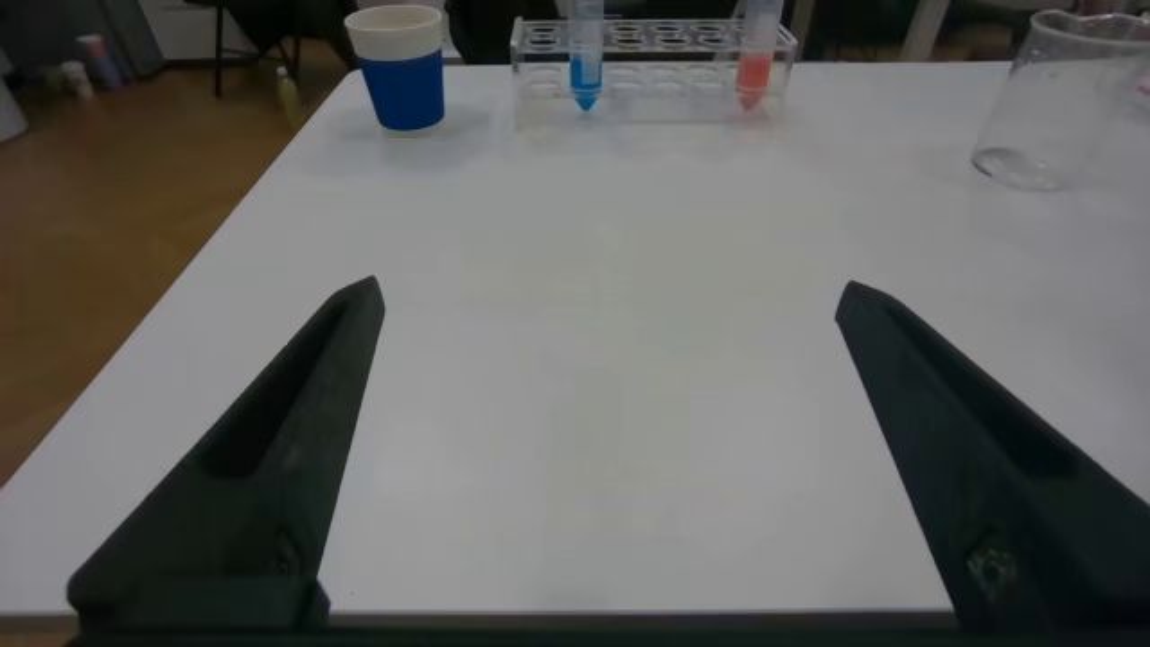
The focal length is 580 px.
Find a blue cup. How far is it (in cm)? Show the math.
Position in the image: (398, 33)
Endpoints: (361, 69), (442, 66)
Span in the image = sqrt((442 - 361)^2 + (69 - 66)^2) = 81 px
Physical span: about 6.4 cm
Depth = focal length * physical span / span in the image = 580 * 6.4 / 81 = 45.8 cm
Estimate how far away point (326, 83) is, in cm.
258.5
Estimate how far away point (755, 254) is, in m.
0.374
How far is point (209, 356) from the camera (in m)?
0.312
